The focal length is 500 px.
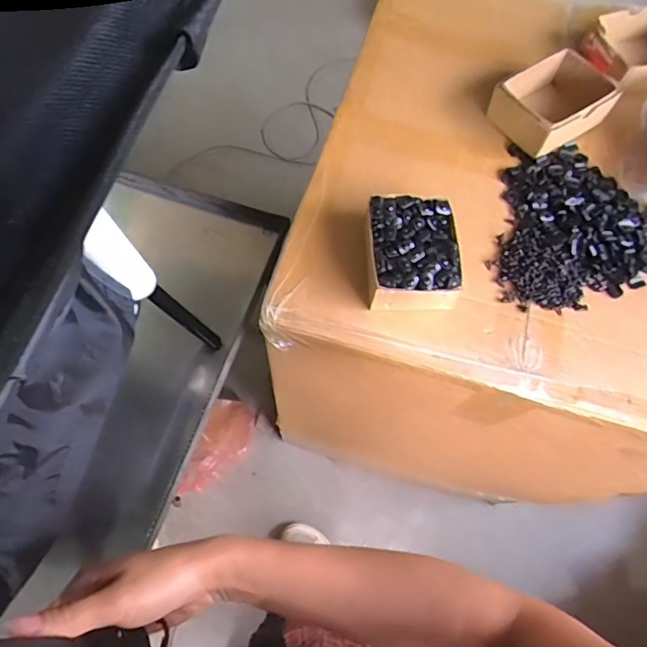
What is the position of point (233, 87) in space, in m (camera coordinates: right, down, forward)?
(-0.314, -0.819, 1.734)

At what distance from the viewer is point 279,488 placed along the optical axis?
1327mm

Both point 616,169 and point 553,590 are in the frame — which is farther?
point 553,590

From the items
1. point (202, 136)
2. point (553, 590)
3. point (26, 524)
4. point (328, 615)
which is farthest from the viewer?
point (202, 136)

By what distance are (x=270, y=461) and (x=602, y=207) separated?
3.326 ft

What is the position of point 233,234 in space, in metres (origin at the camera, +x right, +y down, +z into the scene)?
(-0.133, -0.131, 0.738)

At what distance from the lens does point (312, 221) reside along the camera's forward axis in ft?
2.04

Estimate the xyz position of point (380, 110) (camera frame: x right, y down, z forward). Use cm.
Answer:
(7.8, -28.8, 67.5)

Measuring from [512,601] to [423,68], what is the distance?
2.175 ft

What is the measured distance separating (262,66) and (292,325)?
151.4 centimetres

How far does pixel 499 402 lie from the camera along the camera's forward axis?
0.58m

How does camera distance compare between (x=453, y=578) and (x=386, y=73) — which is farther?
(x=386, y=73)

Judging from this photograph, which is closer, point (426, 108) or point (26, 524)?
point (26, 524)

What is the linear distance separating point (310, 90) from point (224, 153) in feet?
1.23

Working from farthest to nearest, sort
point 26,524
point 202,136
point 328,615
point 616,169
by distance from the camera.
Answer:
1. point 202,136
2. point 616,169
3. point 26,524
4. point 328,615

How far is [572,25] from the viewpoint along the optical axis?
739 mm

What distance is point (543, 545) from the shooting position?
1.44 metres

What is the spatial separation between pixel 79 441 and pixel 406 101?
57.4cm

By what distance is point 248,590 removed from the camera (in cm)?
34.5

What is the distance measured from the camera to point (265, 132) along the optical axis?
68.05 inches

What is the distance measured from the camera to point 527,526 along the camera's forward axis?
1.45 meters

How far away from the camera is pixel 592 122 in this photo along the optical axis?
0.64 meters

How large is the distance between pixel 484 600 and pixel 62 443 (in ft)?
1.10
